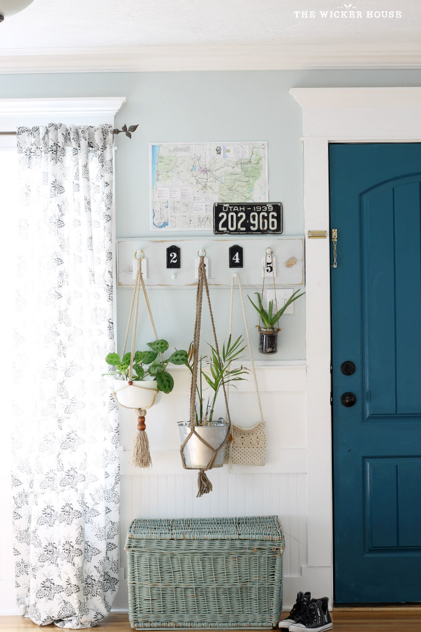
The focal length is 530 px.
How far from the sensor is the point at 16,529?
2.37 m

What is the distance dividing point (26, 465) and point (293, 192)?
175 centimetres

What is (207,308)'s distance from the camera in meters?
2.47

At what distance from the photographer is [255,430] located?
2.40 metres

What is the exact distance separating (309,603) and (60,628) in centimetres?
109

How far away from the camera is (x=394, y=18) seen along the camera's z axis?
7.04 feet

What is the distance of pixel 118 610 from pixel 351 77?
270cm

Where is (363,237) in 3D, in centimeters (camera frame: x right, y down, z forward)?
(72, -37, 248)

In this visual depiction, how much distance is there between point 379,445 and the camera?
2473 mm

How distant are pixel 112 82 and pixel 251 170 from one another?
77 cm

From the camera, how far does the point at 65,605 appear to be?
230 centimetres

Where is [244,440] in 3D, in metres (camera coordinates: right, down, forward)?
(0.15, 0.57, 2.40)

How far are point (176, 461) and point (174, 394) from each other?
314 millimetres

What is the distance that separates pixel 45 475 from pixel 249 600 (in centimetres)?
103

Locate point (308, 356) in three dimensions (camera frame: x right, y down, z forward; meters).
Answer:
(0.45, 0.19, 2.46)

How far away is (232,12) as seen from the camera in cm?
211

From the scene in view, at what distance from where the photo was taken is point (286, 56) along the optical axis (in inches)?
95.9

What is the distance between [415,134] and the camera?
2447mm
